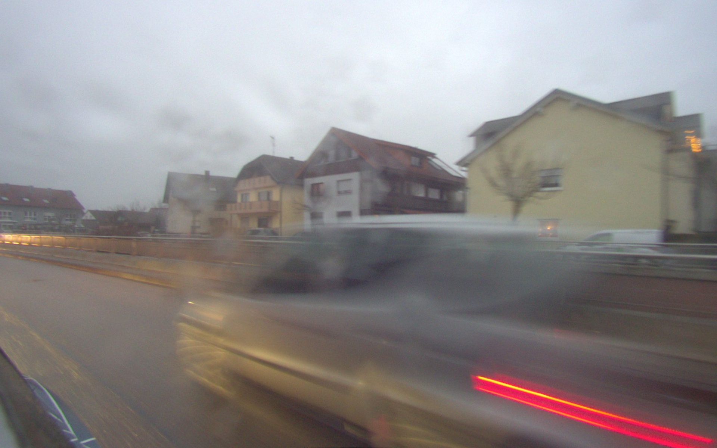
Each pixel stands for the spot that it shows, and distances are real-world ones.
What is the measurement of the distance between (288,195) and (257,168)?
4.77 meters

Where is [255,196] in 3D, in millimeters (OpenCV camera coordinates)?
(-11121, -2935, 42691)

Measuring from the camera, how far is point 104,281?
11.5m

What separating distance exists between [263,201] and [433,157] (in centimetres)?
1955

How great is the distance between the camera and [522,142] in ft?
74.0

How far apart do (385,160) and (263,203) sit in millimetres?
16471

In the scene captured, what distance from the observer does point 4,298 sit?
8764 mm

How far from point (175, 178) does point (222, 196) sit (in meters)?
8.46

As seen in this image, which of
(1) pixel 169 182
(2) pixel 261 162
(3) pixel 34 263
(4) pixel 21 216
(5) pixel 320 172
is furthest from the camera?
(4) pixel 21 216

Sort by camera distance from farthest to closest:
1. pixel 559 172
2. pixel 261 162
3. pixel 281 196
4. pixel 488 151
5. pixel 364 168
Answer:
pixel 261 162 → pixel 281 196 → pixel 364 168 → pixel 488 151 → pixel 559 172

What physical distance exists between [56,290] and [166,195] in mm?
63478

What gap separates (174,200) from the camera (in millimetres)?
58599

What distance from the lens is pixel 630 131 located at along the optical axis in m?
19.0

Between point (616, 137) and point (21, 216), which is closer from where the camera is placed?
point (616, 137)

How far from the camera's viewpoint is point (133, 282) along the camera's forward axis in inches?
432

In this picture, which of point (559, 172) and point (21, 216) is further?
point (21, 216)

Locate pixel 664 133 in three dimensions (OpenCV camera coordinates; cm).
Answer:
(1497, -418, 1791)

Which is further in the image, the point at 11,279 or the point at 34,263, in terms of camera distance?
the point at 34,263

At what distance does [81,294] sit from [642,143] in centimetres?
2386

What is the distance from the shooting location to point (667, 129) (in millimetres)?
17927

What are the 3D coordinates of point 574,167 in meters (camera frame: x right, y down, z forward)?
(12.29, -2.99, 20.63)

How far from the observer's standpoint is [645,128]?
1859 centimetres

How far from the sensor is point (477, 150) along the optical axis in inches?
945
